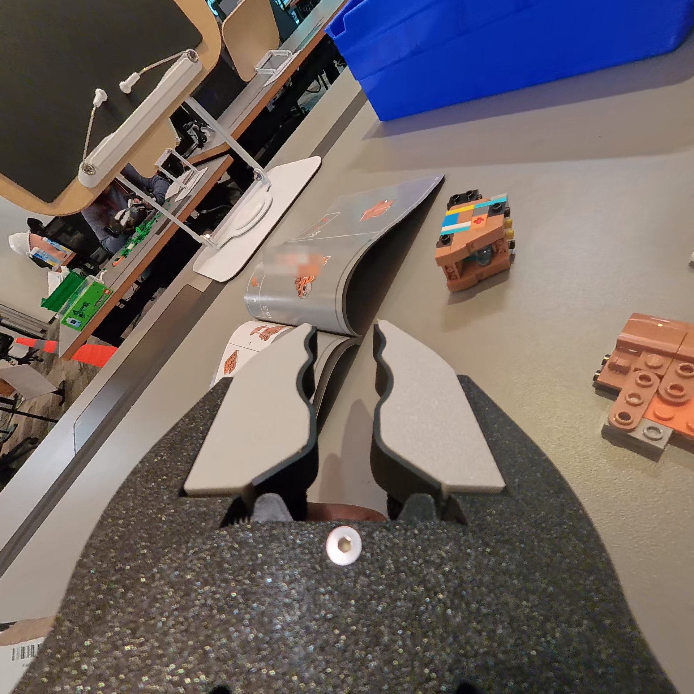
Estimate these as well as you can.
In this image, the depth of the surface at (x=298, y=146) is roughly 49.5 cm.
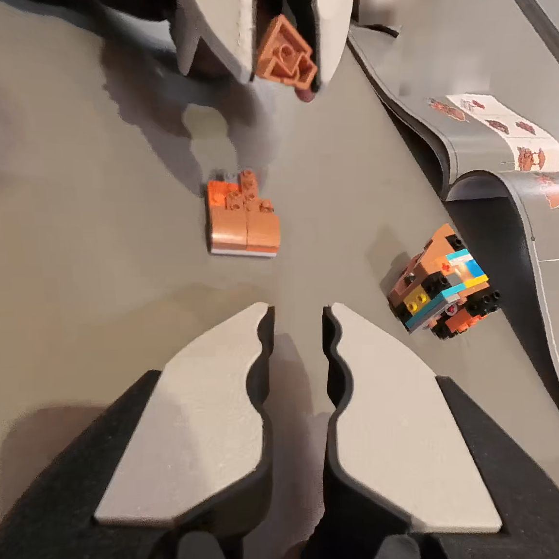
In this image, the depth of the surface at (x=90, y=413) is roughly 14.3 cm.
